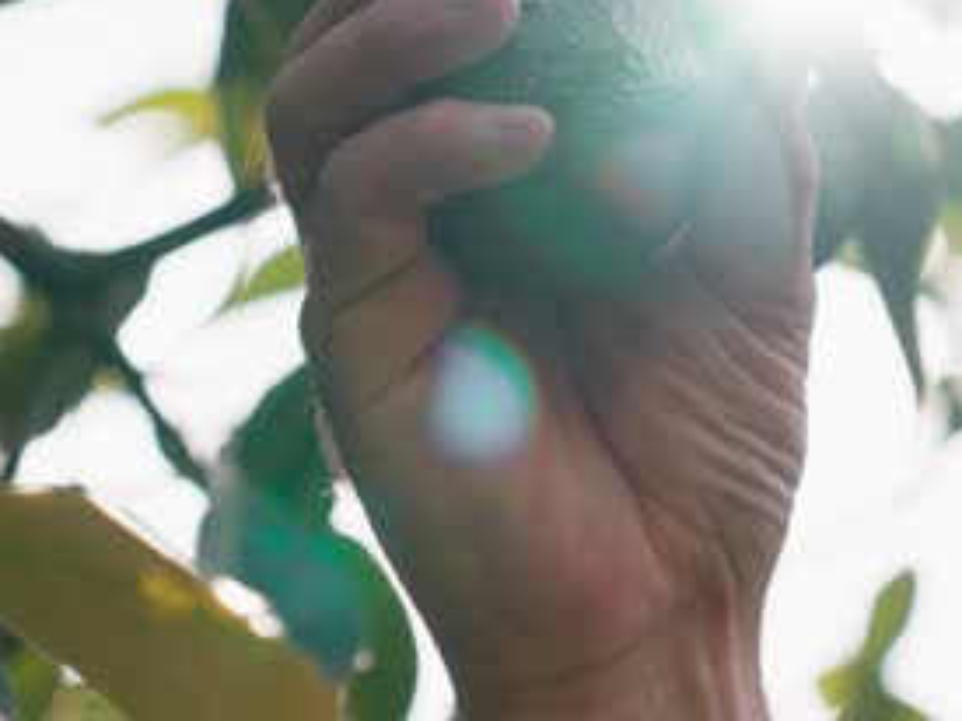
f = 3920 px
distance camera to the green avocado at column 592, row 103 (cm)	92.4
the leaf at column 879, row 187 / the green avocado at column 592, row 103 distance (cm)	13.1
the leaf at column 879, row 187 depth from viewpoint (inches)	40.5
